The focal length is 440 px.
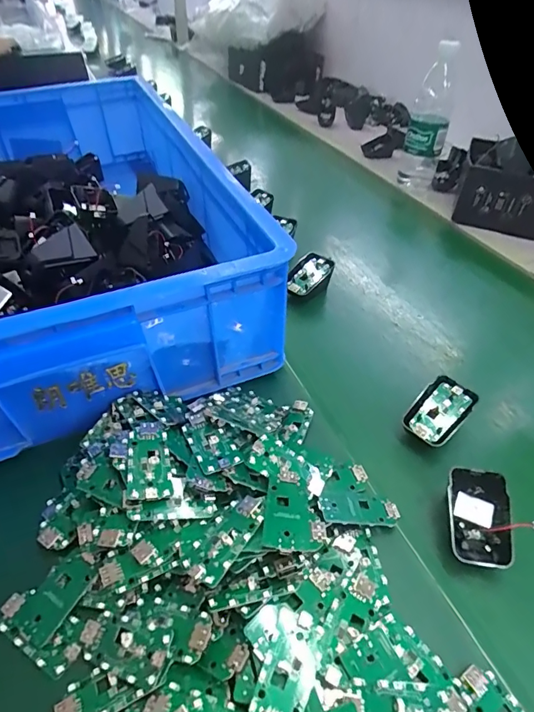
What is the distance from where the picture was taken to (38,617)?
0.30 m

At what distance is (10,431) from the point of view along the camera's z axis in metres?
0.38

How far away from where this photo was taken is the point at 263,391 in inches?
17.64

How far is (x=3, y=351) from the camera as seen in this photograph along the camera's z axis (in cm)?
31.4

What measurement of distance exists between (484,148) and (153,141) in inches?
24.02

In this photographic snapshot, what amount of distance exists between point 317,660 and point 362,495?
0.13 meters

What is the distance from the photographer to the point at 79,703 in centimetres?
26.6

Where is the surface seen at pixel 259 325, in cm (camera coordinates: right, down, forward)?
(-0.7, -2.9, 41.9)

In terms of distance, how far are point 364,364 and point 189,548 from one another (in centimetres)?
31.0

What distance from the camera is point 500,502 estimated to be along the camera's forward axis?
1.122 ft

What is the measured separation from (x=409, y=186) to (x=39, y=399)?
0.77 m

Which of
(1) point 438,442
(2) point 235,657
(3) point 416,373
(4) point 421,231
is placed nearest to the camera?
(2) point 235,657

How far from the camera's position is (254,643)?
26.8 cm

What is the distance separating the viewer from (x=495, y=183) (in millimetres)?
691

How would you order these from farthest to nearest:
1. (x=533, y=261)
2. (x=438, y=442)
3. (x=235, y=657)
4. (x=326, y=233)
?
(x=326, y=233) > (x=533, y=261) > (x=438, y=442) > (x=235, y=657)

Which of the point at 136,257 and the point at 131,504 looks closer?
the point at 131,504

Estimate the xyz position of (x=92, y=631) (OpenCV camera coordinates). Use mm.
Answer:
(-115, 181, 291)

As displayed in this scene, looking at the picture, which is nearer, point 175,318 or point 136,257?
point 175,318

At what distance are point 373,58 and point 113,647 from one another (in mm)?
1549

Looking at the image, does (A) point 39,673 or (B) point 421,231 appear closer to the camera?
(A) point 39,673

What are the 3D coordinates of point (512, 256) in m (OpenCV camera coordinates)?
(0.383, -0.156, 0.690)

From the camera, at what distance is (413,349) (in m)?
0.52
